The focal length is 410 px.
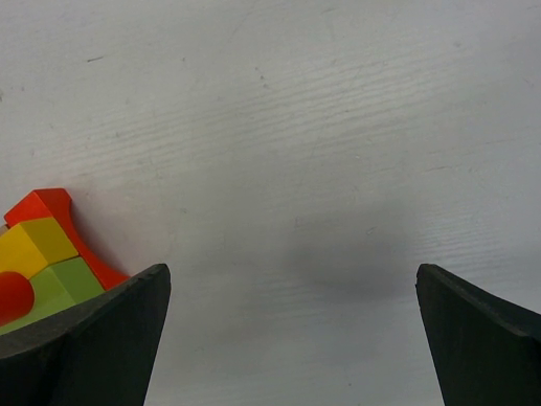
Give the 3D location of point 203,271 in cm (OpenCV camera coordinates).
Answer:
(-3.7, 3.9, 23.4)

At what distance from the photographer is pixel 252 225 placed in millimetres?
226

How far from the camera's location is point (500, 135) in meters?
0.198

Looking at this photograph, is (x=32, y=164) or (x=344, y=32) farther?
(x=32, y=164)

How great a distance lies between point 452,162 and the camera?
20.3 cm

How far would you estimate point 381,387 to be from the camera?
22.0 cm

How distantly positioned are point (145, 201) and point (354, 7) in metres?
0.151

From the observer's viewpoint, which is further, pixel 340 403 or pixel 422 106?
pixel 340 403

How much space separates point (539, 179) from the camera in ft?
0.643

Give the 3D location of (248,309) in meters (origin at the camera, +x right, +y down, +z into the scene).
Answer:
(-0.012, 0.060, 0.230)

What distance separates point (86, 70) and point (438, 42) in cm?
18.9

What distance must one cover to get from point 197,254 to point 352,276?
0.284ft

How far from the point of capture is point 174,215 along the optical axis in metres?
0.234

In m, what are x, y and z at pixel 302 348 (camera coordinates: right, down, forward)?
(0.018, 0.081, 0.226)

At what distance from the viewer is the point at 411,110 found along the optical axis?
205 mm

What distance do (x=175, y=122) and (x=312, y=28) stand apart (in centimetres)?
8.8

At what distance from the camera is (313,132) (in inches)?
8.48

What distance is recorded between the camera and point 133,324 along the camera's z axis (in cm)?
11.8

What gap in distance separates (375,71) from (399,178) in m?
0.055

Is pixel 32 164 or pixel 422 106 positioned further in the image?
pixel 32 164
